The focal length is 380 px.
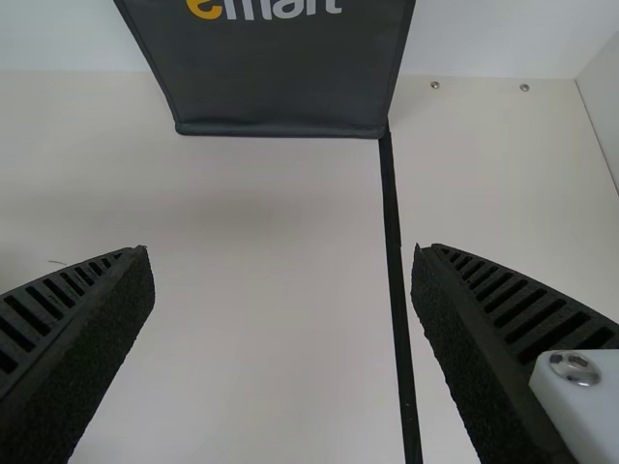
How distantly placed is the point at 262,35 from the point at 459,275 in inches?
14.74

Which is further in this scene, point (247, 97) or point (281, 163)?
point (281, 163)

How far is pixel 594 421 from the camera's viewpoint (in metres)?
0.05

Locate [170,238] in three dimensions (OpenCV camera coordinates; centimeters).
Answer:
(-17.3, 0.8, 46.9)

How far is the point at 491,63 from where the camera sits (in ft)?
1.87

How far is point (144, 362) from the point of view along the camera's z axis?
0.41 meters

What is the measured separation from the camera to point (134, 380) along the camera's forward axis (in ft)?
1.31

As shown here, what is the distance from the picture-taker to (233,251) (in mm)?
463

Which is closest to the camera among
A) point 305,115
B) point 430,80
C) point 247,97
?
point 247,97

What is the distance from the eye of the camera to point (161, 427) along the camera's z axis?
0.38 meters

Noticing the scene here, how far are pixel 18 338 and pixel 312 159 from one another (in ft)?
1.53

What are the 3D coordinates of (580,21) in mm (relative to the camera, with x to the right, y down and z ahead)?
(365, -284, 508)

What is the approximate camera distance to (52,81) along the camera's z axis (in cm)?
57.6

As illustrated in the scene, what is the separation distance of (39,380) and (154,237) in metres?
0.43

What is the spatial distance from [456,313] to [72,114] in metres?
0.63

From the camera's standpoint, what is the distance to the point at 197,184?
503mm

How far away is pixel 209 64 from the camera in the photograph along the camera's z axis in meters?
0.43

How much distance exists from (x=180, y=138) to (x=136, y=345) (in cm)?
28.3

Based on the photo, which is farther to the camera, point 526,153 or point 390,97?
point 526,153

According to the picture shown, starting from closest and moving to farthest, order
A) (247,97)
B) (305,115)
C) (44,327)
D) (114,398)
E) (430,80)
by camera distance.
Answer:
(44,327) < (114,398) < (247,97) < (305,115) < (430,80)

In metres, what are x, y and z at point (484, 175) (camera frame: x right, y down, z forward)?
(0.237, -0.076, 0.515)

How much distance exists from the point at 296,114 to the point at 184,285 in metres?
0.26
